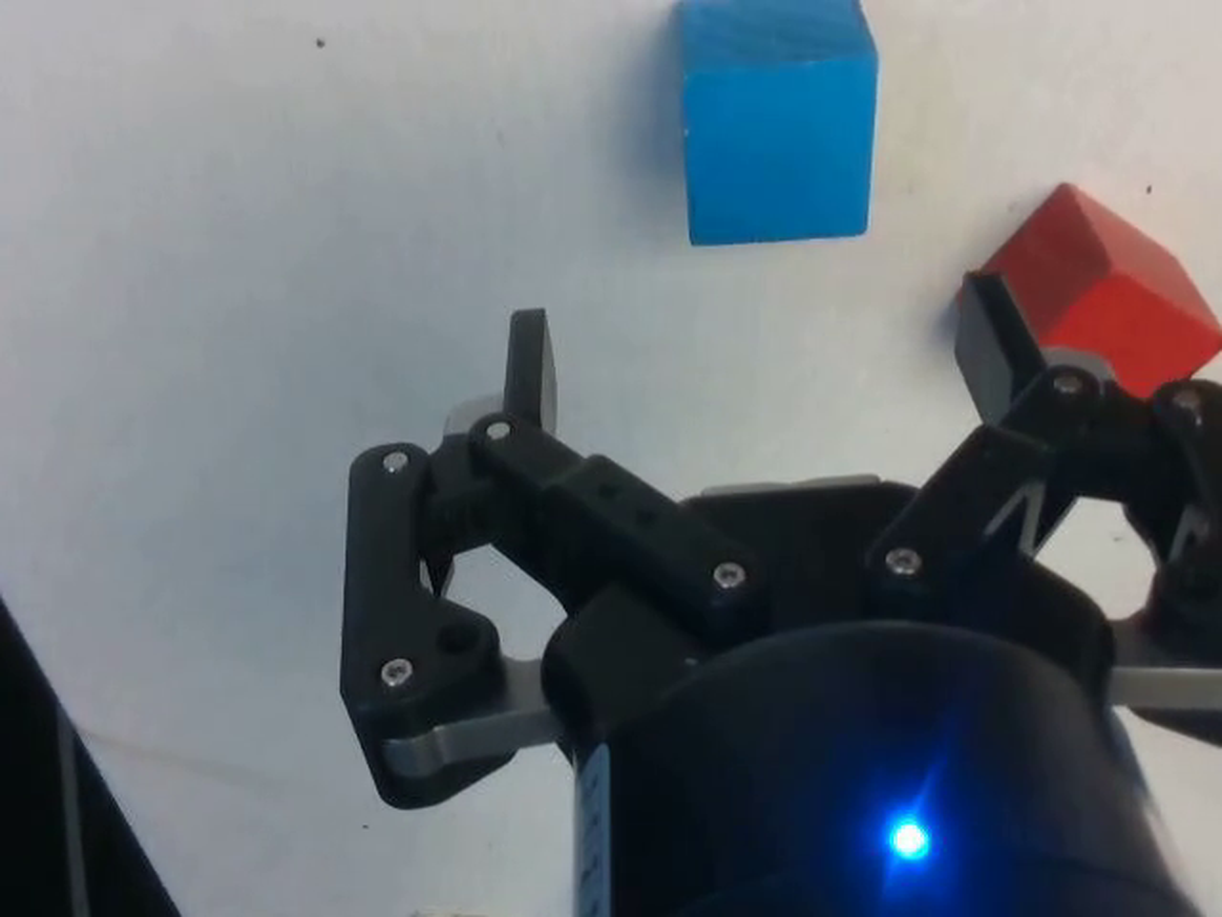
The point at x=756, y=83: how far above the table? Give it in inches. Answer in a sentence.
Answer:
Its height is 2.0 inches.
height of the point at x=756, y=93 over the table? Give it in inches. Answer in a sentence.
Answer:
Its height is 2.0 inches.
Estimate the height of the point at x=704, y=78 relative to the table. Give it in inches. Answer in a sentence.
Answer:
It's 2.0 inches up.
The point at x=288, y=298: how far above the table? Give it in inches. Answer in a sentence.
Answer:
It's 0.0 inches up.
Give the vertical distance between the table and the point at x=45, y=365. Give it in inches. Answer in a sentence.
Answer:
Its height is 0.0 inches.
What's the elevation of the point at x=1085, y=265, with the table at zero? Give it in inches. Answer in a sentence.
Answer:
Its height is 1.6 inches.
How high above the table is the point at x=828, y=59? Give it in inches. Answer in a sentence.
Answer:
It's 2.0 inches up.
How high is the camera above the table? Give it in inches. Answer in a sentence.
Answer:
The camera is at 13.1 inches.
